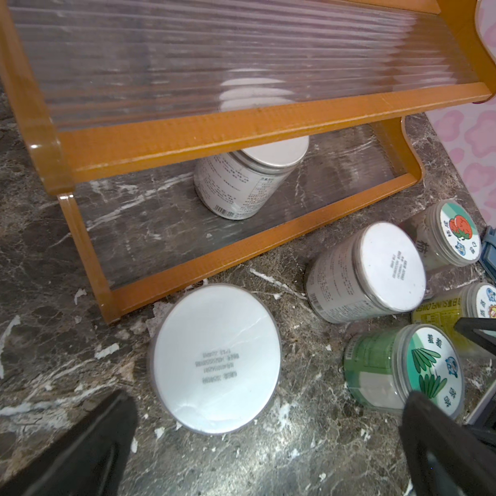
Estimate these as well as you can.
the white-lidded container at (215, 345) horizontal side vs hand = left
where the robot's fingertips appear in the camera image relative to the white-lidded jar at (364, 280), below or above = below
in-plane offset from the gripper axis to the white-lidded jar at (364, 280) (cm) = 9.0 to the right and 5.1 down
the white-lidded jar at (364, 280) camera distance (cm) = 25.3
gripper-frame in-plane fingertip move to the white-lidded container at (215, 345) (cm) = 3.2 to the left and 4.4 down
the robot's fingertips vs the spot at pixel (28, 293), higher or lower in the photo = lower
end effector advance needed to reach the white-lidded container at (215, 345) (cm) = 6.9
